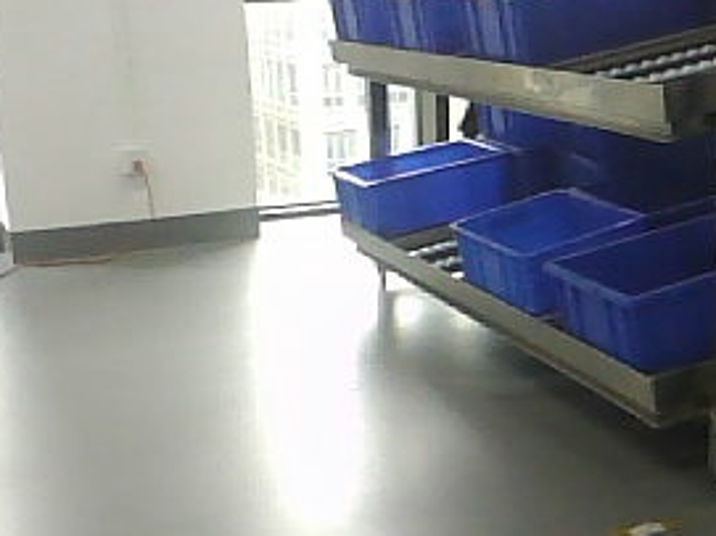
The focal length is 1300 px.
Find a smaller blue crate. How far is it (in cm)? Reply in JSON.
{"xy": [434, 183], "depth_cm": 356.3}
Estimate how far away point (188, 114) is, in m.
4.401
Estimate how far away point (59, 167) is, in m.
4.284
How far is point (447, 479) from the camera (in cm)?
246.8
